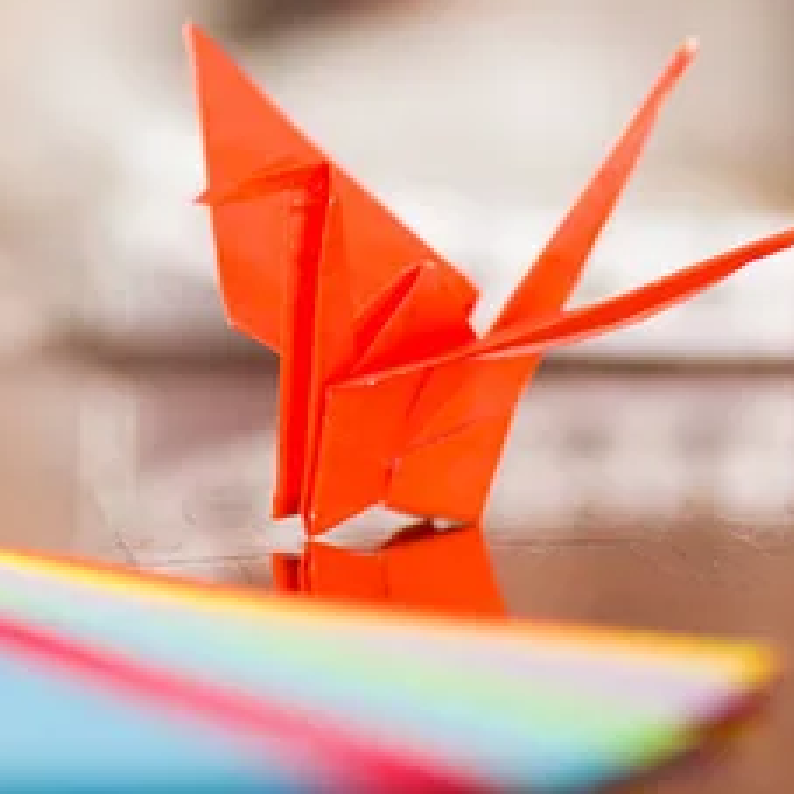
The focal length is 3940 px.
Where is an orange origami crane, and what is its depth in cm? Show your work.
Pixel: (393, 309)
Opposite edges: (218, 239), (680, 302)
Apparent span = sqrt((680 - 218)^2 + (302 - 239)^2) = 466 px
True span: about 6.6 cm
Distance = focal length * true span / apparent span = 3940 * 6.6 / 466 = 55.8 cm
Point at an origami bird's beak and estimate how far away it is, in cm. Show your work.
Pixel: (260, 187)
Opposite edges: (197, 204), (323, 166)
Apparent span = sqrt((323 - 197)^2 + (204 - 166)^2) = 132 px
True span: about 1.9 cm
Distance = focal length * true span / apparent span = 3940 * 1.9 / 132 = 56.7 cm
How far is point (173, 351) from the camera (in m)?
0.81
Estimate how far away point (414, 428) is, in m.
0.57
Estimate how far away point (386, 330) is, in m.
0.55
